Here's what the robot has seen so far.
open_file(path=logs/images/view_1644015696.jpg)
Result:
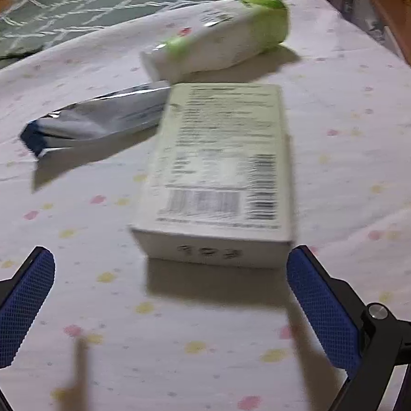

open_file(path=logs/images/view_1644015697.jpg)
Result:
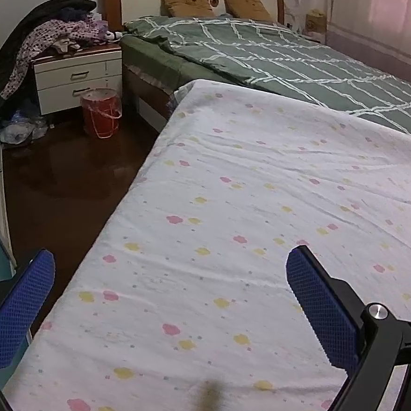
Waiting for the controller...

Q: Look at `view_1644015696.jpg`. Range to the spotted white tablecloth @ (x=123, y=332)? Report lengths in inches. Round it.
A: 5
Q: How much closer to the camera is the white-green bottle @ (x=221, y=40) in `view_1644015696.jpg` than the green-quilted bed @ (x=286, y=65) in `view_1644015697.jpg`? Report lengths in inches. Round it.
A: 45
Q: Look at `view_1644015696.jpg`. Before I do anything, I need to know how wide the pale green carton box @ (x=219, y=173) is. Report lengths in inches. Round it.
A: 3
